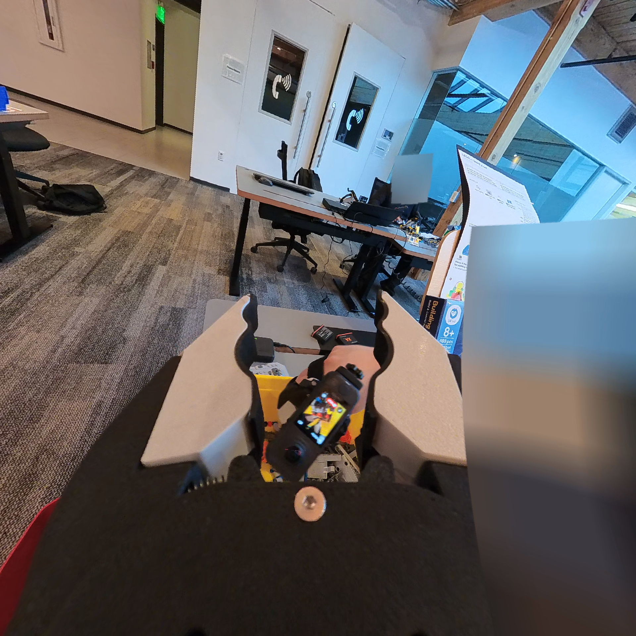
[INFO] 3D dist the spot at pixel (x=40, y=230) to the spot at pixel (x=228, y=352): 261 centimetres
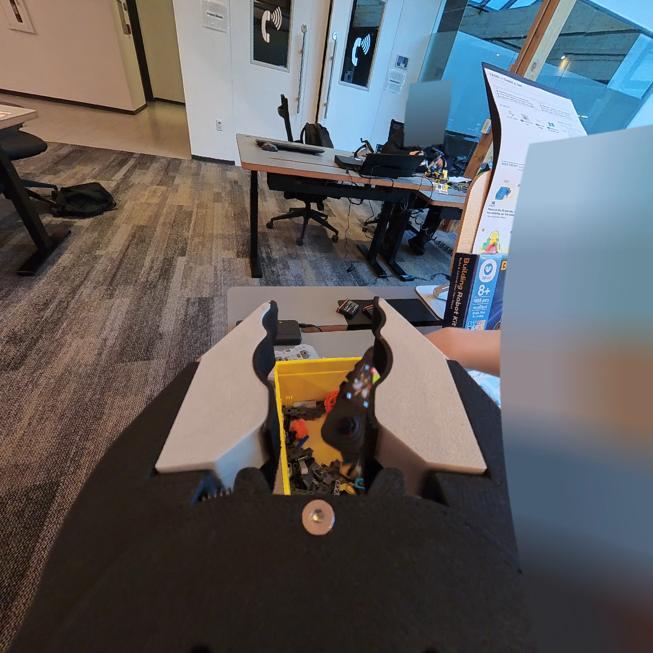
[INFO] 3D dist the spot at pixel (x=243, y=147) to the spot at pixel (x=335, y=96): 298 centimetres
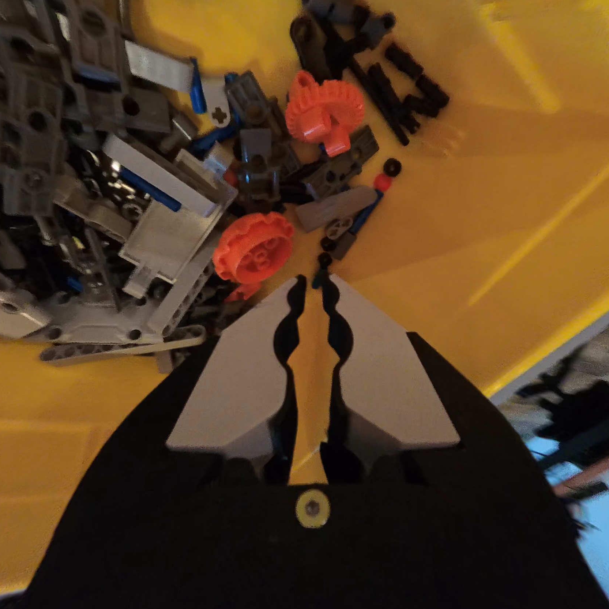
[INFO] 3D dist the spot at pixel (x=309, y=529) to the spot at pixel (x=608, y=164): 11 centimetres
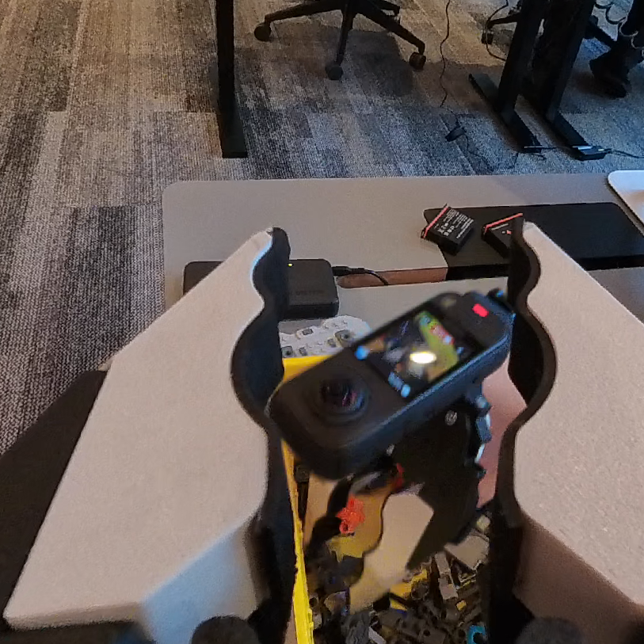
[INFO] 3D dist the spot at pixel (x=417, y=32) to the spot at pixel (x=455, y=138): 93 centimetres
